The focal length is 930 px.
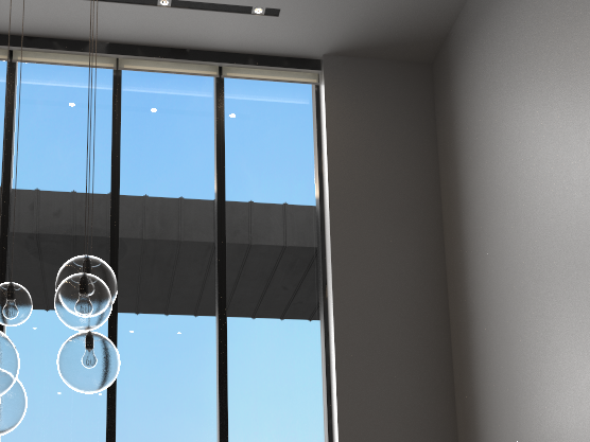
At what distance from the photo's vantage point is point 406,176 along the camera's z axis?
8034 millimetres

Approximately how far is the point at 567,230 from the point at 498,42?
6.20ft

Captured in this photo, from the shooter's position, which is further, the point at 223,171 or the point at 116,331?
the point at 223,171

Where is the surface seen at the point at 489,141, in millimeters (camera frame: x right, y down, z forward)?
(1401, -545, 7124)

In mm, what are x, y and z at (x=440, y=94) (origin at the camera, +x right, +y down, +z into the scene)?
(1204, -1009, 8266)

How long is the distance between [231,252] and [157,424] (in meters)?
1.58

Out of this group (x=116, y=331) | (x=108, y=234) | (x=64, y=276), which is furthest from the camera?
(x=108, y=234)

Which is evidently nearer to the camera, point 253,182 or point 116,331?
point 116,331

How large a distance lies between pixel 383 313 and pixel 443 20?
7.87ft

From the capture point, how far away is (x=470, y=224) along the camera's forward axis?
24.0 ft

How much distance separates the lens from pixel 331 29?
8.09 m

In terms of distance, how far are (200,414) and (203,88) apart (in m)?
2.87

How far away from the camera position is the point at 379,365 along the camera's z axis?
285 inches

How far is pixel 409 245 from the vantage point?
775cm

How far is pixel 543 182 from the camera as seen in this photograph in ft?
20.3

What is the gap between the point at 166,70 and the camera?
8.15 meters

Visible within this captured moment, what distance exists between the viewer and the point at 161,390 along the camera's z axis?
7.08 meters

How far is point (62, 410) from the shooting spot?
22.5 feet

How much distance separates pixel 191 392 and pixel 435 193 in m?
2.64

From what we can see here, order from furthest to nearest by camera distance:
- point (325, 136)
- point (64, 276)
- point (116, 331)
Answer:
point (325, 136) > point (116, 331) > point (64, 276)

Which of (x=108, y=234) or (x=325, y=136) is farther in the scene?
(x=325, y=136)

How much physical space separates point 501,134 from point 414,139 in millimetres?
1350

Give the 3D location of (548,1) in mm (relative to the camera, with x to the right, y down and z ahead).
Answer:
(1584, -1334, 6437)
